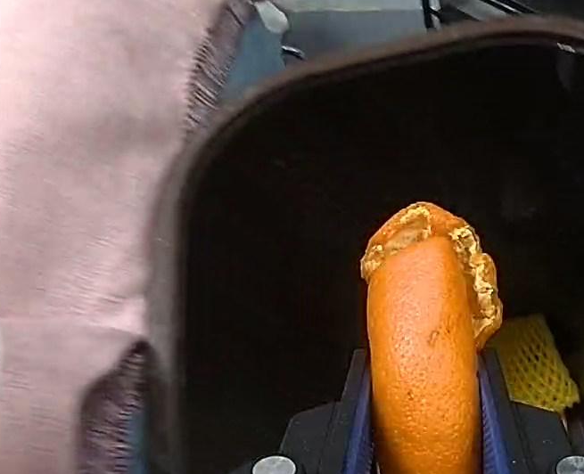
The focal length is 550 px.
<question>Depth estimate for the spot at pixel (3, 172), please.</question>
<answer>18.3 cm</answer>
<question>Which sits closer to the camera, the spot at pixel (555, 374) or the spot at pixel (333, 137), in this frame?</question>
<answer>the spot at pixel (333, 137)</answer>
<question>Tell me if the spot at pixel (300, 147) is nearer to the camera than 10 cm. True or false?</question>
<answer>false</answer>
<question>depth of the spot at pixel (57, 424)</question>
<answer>10.8 cm</answer>
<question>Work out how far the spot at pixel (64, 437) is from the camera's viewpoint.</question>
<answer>10.7 cm</answer>
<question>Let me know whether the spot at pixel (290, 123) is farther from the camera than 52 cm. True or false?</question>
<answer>false</answer>
